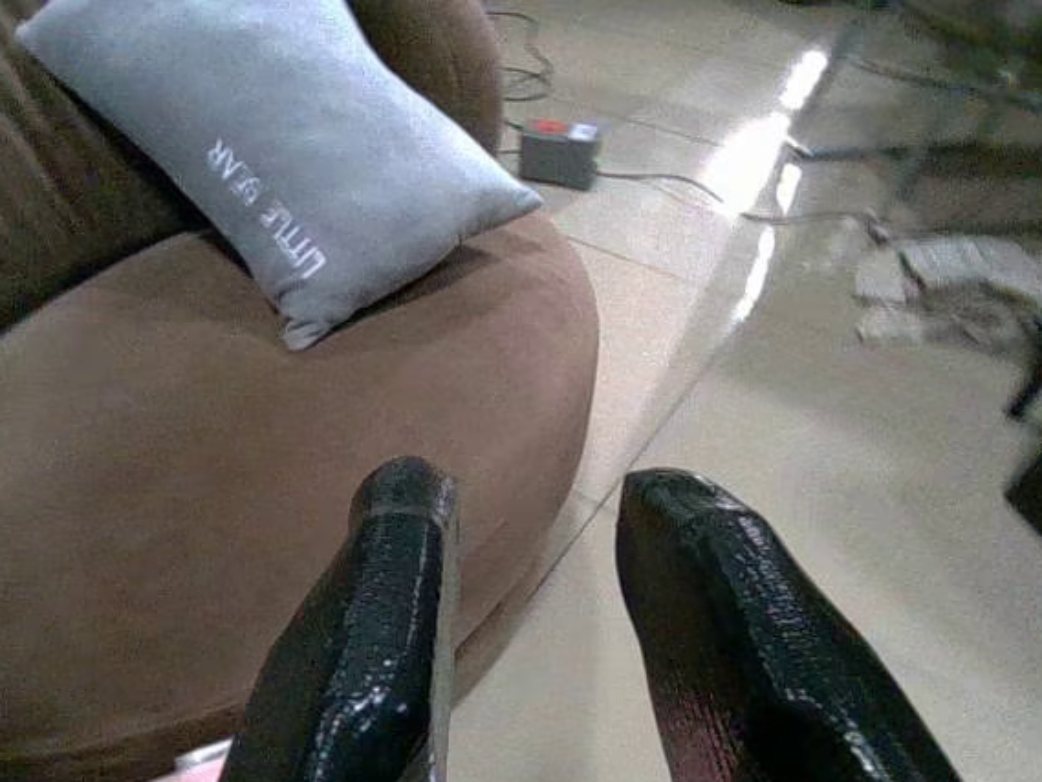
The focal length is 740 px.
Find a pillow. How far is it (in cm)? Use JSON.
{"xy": [330, 173], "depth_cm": 57.5}
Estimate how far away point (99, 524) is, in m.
0.470
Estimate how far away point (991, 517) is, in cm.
93.8
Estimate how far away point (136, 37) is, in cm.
60.8
